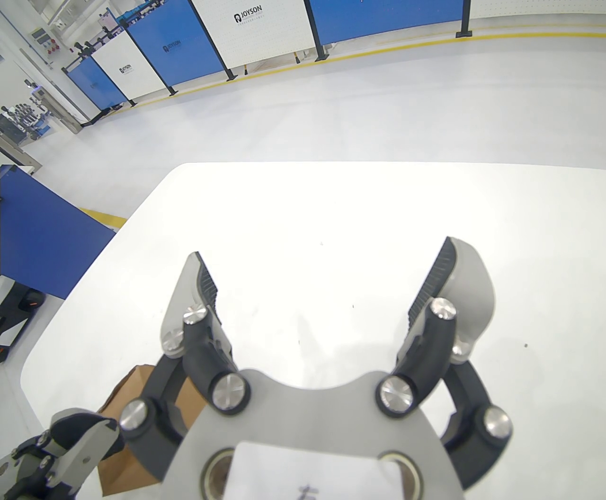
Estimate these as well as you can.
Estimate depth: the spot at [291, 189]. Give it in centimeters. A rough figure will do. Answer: 43 centimeters.
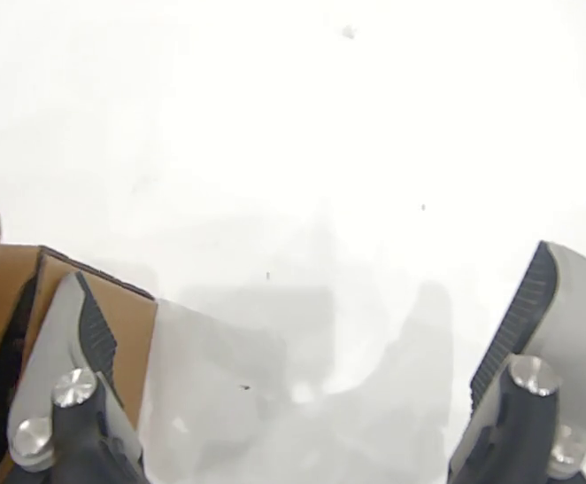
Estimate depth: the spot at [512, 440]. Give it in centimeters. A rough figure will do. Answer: 7 centimeters.
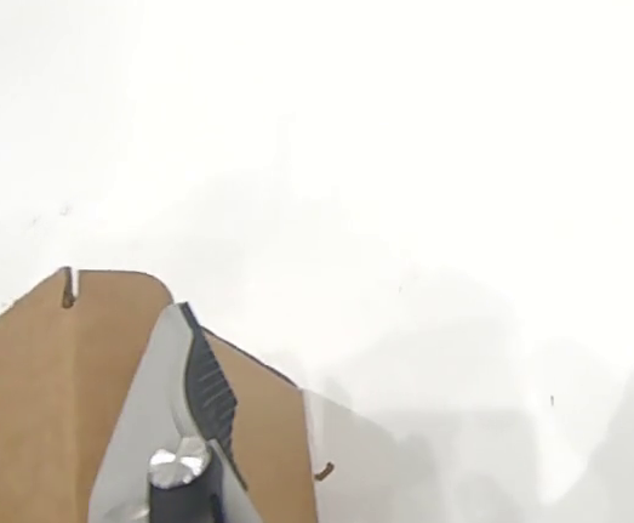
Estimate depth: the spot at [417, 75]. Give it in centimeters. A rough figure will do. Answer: 30 centimeters.
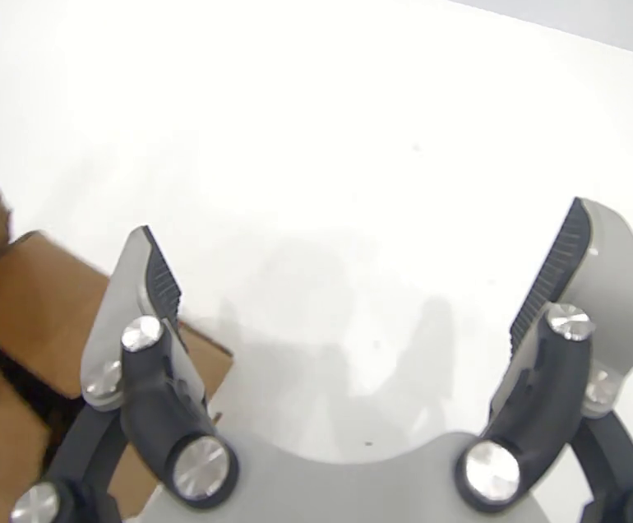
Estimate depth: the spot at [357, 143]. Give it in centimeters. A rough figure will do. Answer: 28 centimeters.
